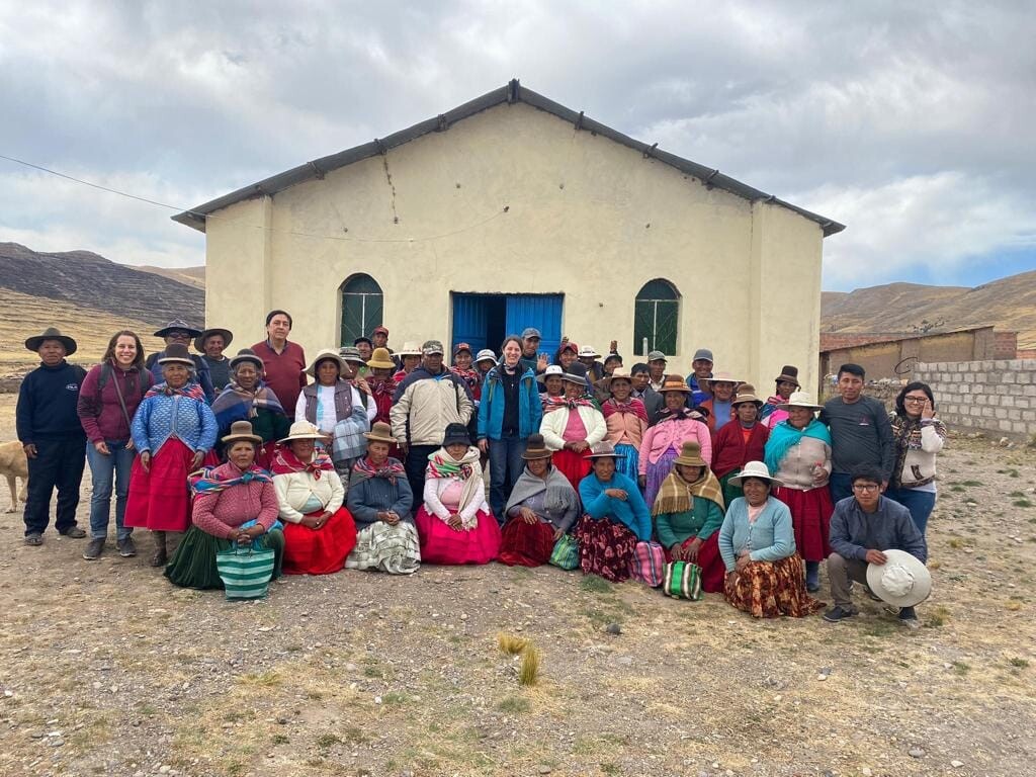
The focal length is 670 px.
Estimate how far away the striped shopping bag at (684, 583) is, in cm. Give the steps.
Endpoints: (682, 560), (682, 599)
Physical span ≈ 29.7 cm
Span in pixels = 599 − 560 = 39 px
Depth = focal length × physical span / span in pixels = 670 × 29.7 / 39 = 510.2 cm
